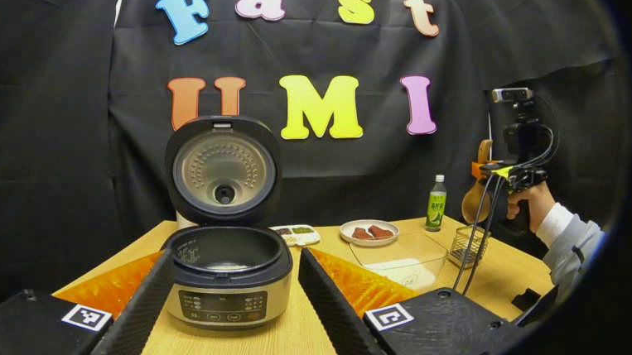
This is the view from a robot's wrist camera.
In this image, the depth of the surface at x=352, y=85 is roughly 107.8 centimeters.
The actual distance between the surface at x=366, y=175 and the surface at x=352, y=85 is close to 43.5 centimeters.
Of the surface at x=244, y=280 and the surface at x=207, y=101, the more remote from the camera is the surface at x=207, y=101.
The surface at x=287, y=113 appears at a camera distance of 103.7 centimeters.
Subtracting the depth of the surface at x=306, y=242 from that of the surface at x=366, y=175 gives 32.2 centimeters.
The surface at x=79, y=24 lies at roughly 50.5 centimeters from the camera.
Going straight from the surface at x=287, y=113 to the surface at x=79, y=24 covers 95.2 centimeters.
